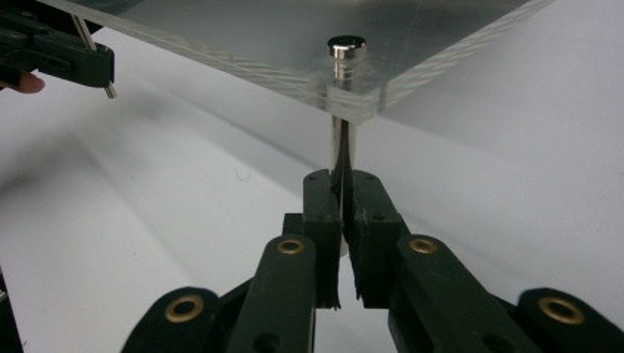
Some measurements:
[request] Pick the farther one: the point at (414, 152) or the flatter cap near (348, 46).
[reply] the point at (414, 152)
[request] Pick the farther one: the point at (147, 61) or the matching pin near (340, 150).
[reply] the point at (147, 61)
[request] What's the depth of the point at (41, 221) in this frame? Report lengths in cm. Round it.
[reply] 24cm
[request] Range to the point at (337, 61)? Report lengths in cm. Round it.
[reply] 8cm
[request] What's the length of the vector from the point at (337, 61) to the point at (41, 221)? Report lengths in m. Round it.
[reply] 0.27m
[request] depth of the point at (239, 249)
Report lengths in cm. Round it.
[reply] 17cm
